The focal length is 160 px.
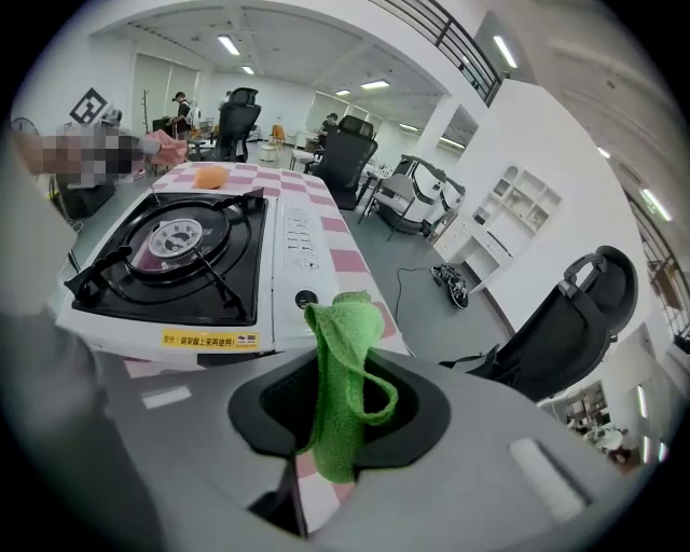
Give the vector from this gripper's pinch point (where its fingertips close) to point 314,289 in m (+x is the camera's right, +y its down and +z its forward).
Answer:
(-0.023, -0.033, 0.059)

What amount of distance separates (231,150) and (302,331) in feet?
6.282

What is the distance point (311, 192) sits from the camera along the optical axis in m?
0.520

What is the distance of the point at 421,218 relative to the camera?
7.836 ft

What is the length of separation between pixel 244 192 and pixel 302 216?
28.2 cm

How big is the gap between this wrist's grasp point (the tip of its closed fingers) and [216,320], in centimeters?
9.6

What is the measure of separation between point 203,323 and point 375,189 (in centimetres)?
217.0

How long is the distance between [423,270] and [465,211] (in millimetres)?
1540

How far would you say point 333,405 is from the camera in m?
0.073

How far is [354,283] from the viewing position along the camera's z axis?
31.5 cm

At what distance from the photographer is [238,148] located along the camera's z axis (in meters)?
1.224

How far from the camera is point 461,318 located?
1.577 metres

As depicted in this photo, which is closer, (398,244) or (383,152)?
(398,244)

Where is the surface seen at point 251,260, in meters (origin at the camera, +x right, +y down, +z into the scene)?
(-0.097, -0.010, 0.158)

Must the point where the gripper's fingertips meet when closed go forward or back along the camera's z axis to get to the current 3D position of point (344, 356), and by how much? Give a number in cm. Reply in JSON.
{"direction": "back", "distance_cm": 3.1}

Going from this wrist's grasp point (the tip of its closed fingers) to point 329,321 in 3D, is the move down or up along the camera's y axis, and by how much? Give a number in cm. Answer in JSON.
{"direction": "up", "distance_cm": 2.6}

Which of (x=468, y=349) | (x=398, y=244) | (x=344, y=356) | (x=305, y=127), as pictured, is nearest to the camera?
(x=344, y=356)

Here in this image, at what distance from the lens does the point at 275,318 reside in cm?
13.1

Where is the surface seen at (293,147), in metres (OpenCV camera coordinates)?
(-2.003, -4.957, 5.515)

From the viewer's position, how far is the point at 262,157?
10.840ft

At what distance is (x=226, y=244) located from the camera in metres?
0.158

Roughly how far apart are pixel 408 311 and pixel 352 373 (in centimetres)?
147.9

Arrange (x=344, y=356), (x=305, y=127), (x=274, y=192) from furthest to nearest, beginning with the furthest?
1. (x=305, y=127)
2. (x=274, y=192)
3. (x=344, y=356)

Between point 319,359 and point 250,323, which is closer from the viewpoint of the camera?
point 319,359

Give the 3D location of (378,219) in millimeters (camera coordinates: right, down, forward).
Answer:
(569, -806, 2510)

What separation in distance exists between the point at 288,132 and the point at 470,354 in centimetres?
795.7

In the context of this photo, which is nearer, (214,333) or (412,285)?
(214,333)
